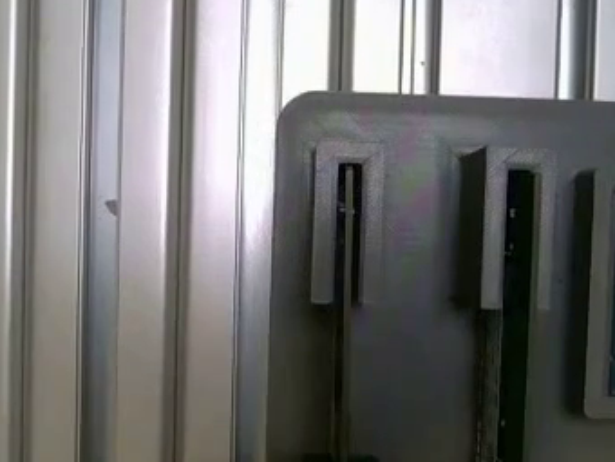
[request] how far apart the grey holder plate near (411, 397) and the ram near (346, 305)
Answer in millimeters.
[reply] Best guess: 34 mm.
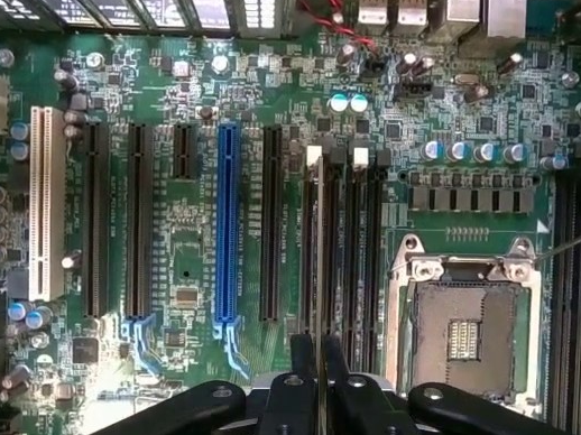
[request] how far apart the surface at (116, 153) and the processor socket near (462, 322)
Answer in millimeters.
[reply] Best guess: 186 mm.
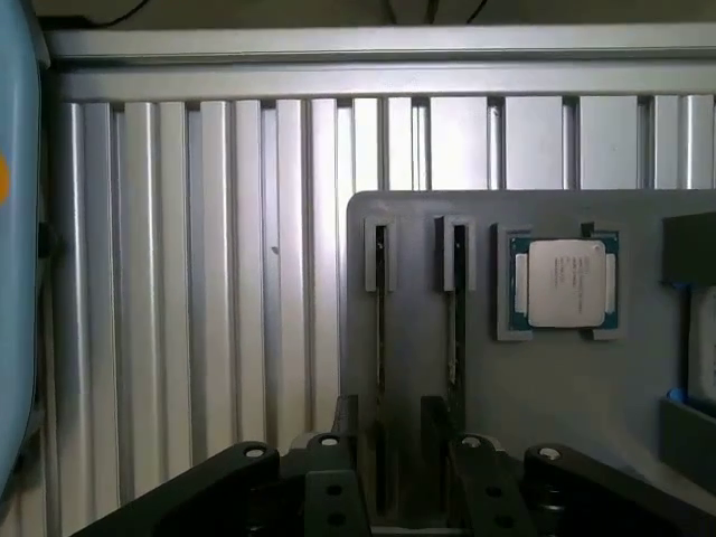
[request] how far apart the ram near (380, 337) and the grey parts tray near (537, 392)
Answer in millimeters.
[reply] Best guess: 86 mm.
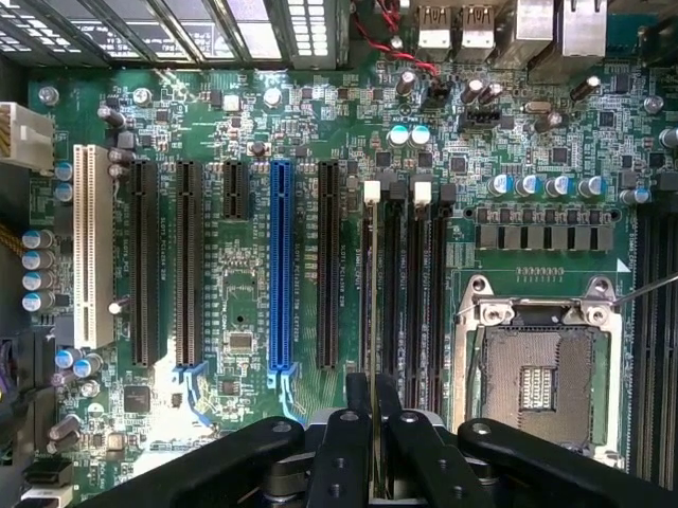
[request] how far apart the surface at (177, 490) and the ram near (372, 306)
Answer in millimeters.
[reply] Best guess: 112 mm.
